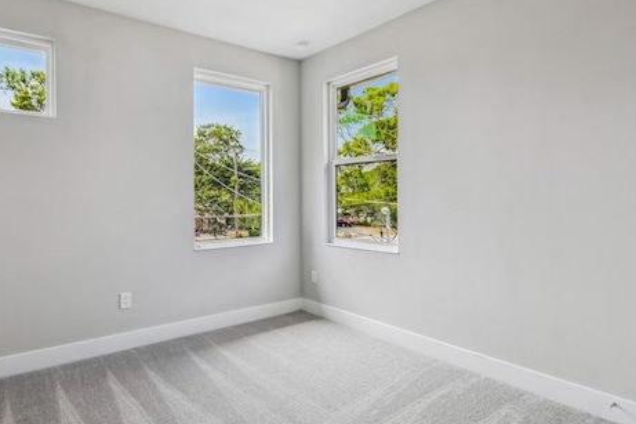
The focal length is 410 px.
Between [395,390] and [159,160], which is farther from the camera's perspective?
[159,160]

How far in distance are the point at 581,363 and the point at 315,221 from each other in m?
2.27

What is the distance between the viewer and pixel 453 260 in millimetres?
2998

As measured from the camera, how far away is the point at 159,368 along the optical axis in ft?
8.90

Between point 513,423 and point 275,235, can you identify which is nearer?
point 513,423

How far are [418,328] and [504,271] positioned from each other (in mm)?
797

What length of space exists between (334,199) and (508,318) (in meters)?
1.77

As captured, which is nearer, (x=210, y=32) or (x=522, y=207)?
(x=522, y=207)

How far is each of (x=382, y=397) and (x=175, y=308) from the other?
1754 millimetres

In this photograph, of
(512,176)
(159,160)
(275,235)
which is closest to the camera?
(512,176)

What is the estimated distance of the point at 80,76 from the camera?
108 inches

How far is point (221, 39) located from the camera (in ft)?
11.5

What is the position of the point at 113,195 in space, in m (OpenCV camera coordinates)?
(-1.53, -0.12, 2.92)

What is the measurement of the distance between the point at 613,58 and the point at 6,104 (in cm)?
356

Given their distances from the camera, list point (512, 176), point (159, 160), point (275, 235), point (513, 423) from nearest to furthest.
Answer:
point (513, 423) → point (512, 176) → point (159, 160) → point (275, 235)

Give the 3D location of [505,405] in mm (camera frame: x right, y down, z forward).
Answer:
(1018, 1063, 2453)

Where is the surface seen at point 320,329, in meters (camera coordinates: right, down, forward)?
(0.01, 1.01, 3.63)

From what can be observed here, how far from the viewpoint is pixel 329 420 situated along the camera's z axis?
220cm

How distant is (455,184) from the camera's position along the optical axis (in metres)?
2.96

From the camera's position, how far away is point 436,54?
3036 mm

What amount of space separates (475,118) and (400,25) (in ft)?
3.25

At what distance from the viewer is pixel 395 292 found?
3.36m

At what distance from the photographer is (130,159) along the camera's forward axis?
3.00 m
